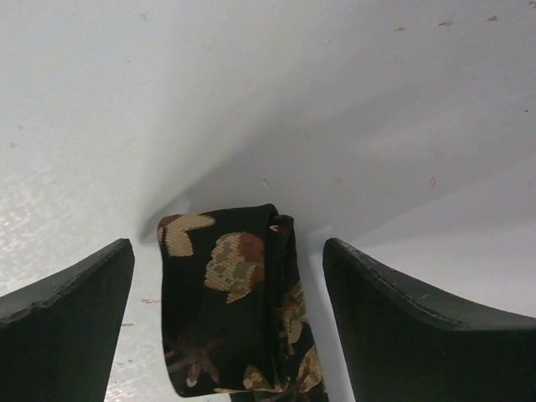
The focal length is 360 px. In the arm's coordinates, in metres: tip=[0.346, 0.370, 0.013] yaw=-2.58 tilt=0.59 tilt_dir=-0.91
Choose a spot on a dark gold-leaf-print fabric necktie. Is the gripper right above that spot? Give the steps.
Dark gold-leaf-print fabric necktie: at (240, 352)
Going straight down, the gripper lands at: (225, 244)
Offset right in the picture ≈ 0.008 m
Offset up in the picture ≈ -0.012 m
Picture right, in the arm's axes = (cos(yaw), sin(yaw)) = (cos(-2.58), sin(-2.58)) = (-0.846, -0.533)
Picture up, in the arm's axes = (-sin(yaw), cos(yaw)) = (0.533, -0.846)
Move = offset right × picture right + offset up × picture up = 0.008 × (-0.846, -0.533) + (-0.012) × (0.533, -0.846) = (-0.013, 0.006) m
Target = tip + move = (0.346, 0.370) + (-0.013, 0.006) = (0.333, 0.376) m
Length of the move = √((-0.013)² + 0.006²) = 0.014 m
Lined up (within 0.02 m)? 0.014 < 0.02, so yes
